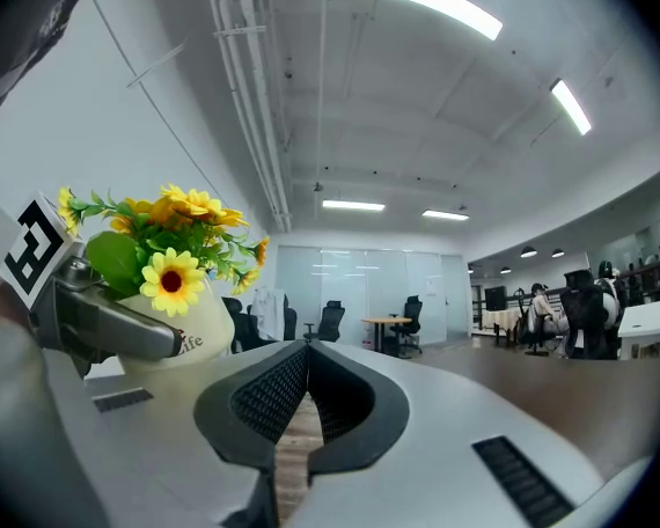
- Please give distance of pixel (206, 138) from pixel (380, 124). Measure in metres. A rough figure will do. Return JSON.
- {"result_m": 2.7}
- Which is nearer in depth, pixel (416, 140) or pixel (415, 310)? Return JSON.
- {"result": "pixel (416, 140)"}
- dist pixel (416, 140) to pixel (323, 226), in metres? A rough figure will do. Return JSON.
- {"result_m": 2.9}
